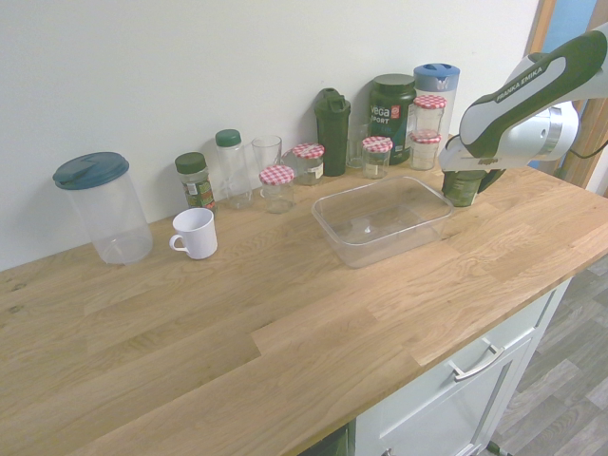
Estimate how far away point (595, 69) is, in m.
0.421
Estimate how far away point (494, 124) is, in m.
0.558
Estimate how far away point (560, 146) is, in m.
0.589
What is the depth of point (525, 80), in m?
0.501
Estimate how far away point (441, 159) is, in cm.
78.5
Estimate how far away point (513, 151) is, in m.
0.598
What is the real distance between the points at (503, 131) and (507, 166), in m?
0.279
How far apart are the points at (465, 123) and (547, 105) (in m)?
0.140
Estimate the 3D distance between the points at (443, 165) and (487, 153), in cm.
18.0
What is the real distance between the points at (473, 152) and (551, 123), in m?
0.115
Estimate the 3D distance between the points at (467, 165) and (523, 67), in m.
0.218
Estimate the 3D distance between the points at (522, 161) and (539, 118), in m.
0.244
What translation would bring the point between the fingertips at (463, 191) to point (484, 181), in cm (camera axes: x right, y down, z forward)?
4.1, -2.0, -2.3
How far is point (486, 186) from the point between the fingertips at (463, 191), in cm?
5.2
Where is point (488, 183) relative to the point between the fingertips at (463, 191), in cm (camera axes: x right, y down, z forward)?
4.5, -1.4, -3.4
